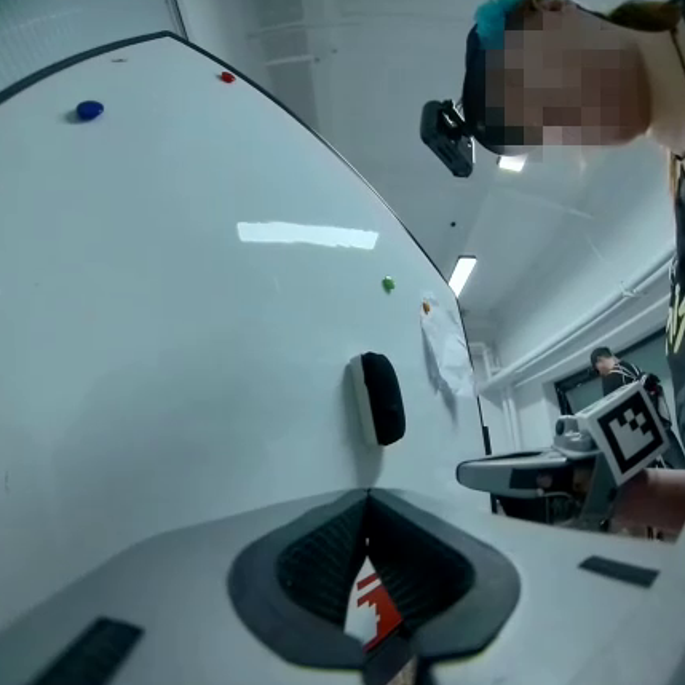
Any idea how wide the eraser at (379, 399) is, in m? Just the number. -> 0.055
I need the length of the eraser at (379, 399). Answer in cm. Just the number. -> 11.5
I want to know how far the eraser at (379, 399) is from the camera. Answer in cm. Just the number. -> 28.2
